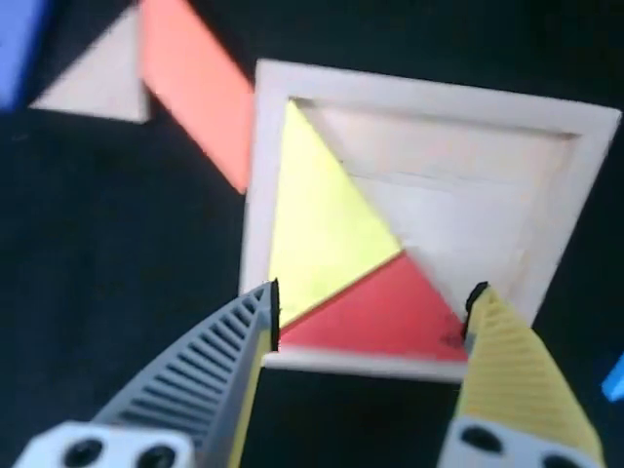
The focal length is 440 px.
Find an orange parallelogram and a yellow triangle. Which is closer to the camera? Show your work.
Orange parallelogram: pixel (194, 94), depth ≈ 14.6 cm
Yellow triangle: pixel (322, 234), depth ≈ 16.9 cm
Comparison: 14.6 < 16.9
Answer: orange parallelogram
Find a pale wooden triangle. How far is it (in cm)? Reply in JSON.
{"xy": [98, 84], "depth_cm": 14.5}
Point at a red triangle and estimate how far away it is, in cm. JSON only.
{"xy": [380, 316], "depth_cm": 18.4}
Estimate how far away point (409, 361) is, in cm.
19.6
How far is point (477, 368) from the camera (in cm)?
9.3
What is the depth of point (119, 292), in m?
0.184
